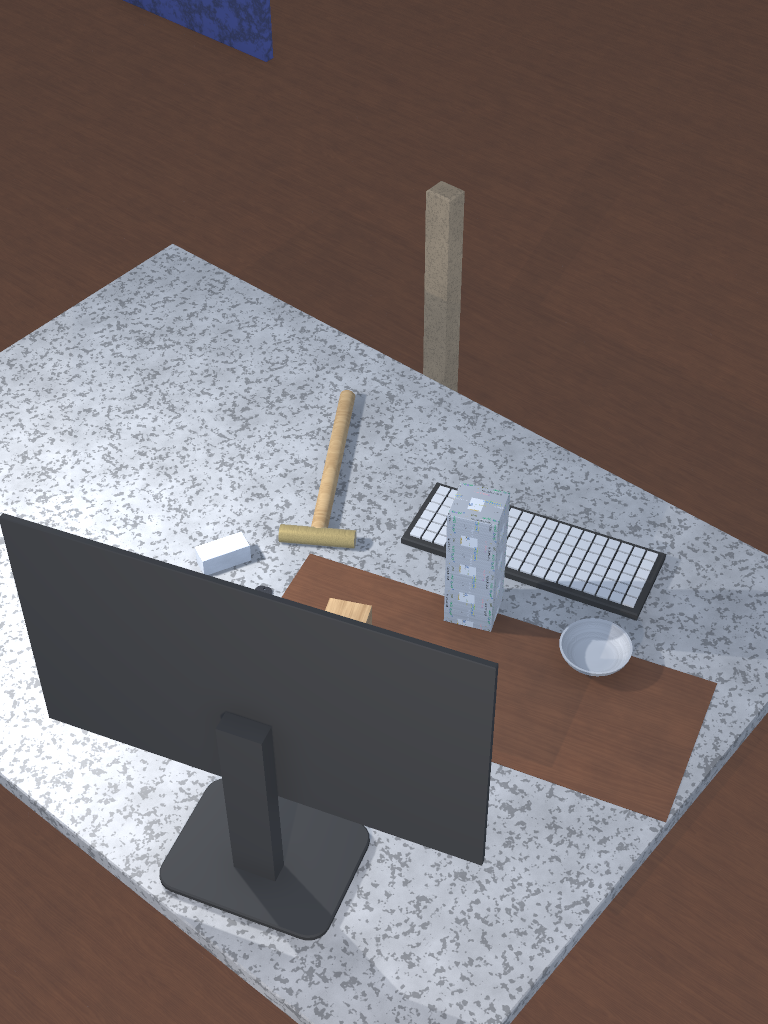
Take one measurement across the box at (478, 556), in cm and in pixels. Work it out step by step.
Real size ≈ 8.2 cm
Endpoints: (446, 554), (505, 559)
Apparent size = sqrt((505 - 446)^2 + (559 - 554)^2) = 59 px
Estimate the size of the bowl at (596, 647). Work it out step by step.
Real size ≈ 9.5 cm
Endpoints: (560, 647), (631, 647)
Apparent size = 631 - 560 = 71 px
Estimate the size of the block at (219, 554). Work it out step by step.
Real size ≈ 7.6 cm
Endpoints: (197, 562), (248, 545)
Apparent size = sqrt((248 - 197)^2 + (562 - 545)^2) = 54 px
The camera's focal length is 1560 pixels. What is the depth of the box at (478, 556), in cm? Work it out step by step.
Distance from the camera = focal length * real size / apparent size = 1560 * 8.2 / 59 = 216.8 cm
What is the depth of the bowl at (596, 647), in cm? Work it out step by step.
Distance from the camera = focal length * real size / apparent size = 1560 * 9.5 / 71 = 208.7 cm
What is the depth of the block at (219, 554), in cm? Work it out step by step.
Distance from the camera = focal length * real size / apparent size = 1560 * 7.6 / 54 = 219.6 cm
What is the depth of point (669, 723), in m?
2.035
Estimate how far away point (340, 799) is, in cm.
173.3
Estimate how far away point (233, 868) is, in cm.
187.3
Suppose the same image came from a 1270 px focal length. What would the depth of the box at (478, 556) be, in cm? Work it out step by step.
Distance from the camera = focal length * real size / apparent size = 1270 * 8.2 / 59 = 176.5 cm
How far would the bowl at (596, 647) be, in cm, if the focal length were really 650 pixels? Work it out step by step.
Distance from the camera = focal length * real size / apparent size = 650 * 9.5 / 71 = 87.0 cm
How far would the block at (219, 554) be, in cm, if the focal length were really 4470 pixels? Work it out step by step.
Distance from the camera = focal length * real size / apparent size = 4470 * 7.6 / 54 = 629.1 cm
